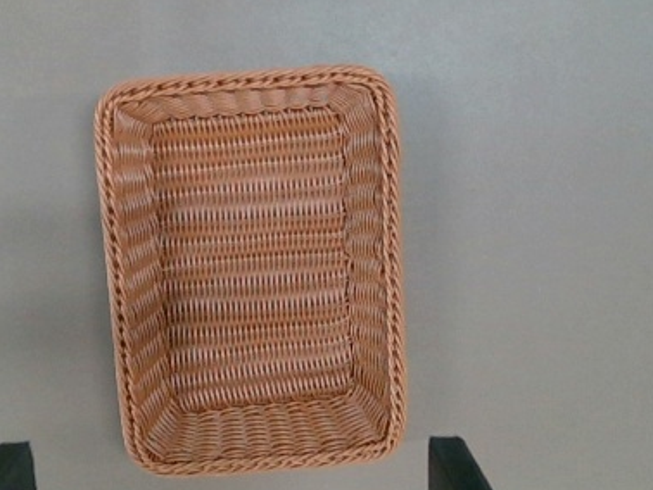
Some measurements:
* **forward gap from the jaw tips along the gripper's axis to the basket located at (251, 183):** 0.433m
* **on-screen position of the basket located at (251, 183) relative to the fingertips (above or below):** above
